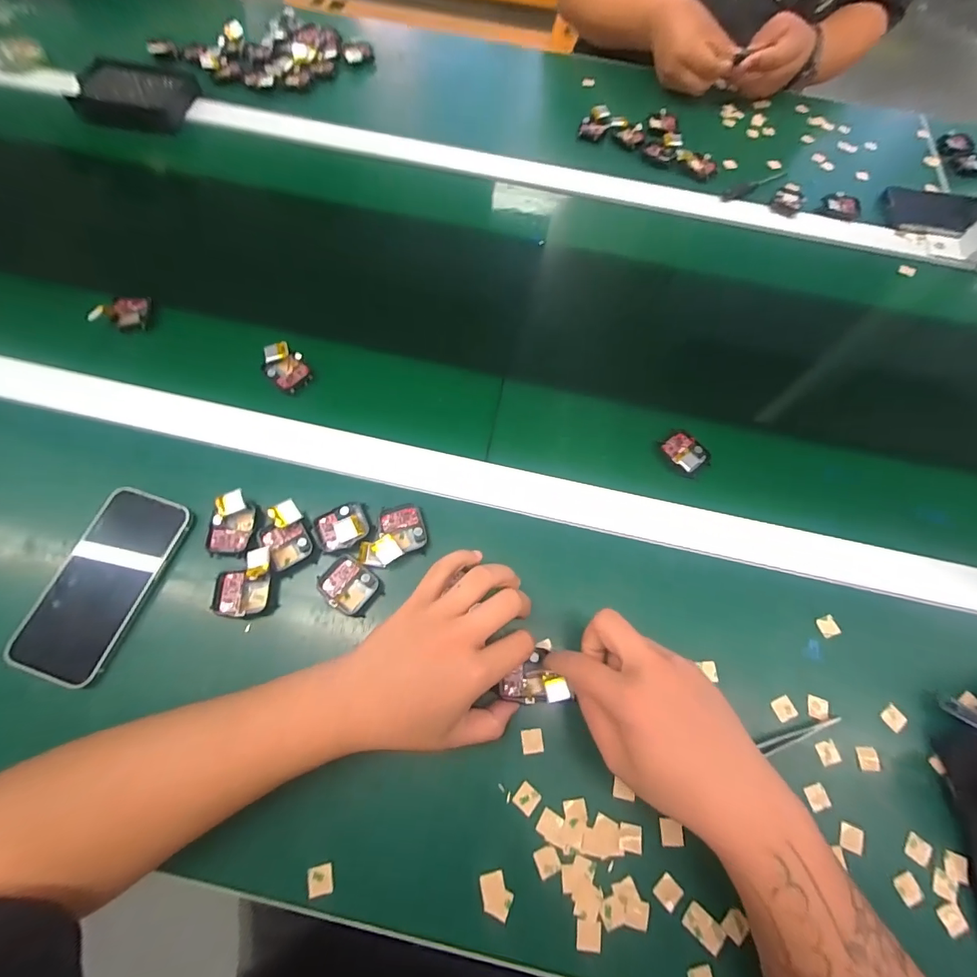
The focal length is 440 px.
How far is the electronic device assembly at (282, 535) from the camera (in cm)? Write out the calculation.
Edges: (270, 507), (298, 564)
True span ≈ 5.3 cm
Apparent span = sqrt((298 - 270)^2 + (564 - 507)^2) = 64 px
Depth = focal length * true span / apparent span = 440 * 5.3 / 64 = 36.4 cm
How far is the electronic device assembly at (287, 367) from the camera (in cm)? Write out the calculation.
Edges: (268, 344), (297, 390)
True span ≈ 5.4 cm
Apparent span = sqrt((297 - 268)^2 + (390 - 344)^2) = 54 px
Depth = focal length * true span / apparent span = 440 * 5.4 / 54 = 44.0 cm
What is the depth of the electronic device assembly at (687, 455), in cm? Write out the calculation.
Edges: (668, 436), (700, 468)
True span ≈ 4.4 cm
Apparent span = sqrt((700 - 668)^2 + (468 - 436)^2) = 45 px
Depth = focal length * true span / apparent span = 440 * 4.4 / 45 = 43.0 cm
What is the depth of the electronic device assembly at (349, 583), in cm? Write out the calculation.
Edges: (326, 570), (369, 604)
True span ≈ 4.4 cm
Apparent span = sqrt((369 - 326)^2 + (604 - 570)^2) = 55 px
Depth = focal length * true span / apparent span = 440 * 4.4 / 55 = 35.2 cm
